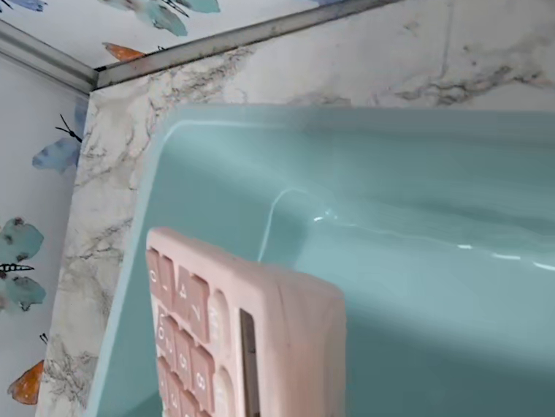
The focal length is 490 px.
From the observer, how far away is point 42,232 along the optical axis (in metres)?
0.69

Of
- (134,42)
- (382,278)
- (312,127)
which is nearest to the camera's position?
(312,127)

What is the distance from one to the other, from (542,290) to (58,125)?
63.4 cm

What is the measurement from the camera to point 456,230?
296 mm

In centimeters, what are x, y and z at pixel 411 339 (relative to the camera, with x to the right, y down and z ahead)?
(8.8, 8.0, 30.8)

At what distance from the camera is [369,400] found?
31.6 centimetres

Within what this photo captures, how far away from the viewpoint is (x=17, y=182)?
2.176ft

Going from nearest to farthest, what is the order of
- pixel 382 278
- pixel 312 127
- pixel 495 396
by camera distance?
pixel 312 127, pixel 495 396, pixel 382 278

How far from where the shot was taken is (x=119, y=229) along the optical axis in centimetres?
57.3

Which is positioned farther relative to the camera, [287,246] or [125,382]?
[287,246]

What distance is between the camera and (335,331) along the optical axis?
0.259 feet

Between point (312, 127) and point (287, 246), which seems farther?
point (287, 246)

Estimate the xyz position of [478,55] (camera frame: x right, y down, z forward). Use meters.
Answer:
(0.134, -0.091, 0.340)

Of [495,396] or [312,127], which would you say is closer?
[312,127]

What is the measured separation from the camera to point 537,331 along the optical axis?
263 millimetres

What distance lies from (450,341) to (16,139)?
59.5 cm

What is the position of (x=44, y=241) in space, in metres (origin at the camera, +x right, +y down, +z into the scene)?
(-0.321, 0.046, 0.688)

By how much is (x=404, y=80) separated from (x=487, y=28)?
6.1 cm

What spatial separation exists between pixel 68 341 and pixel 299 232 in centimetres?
38.6

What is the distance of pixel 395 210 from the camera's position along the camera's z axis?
31.6 cm

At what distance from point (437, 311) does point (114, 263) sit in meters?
0.39

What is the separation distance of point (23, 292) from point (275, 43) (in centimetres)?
46.5

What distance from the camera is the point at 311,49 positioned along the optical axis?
1.458 ft
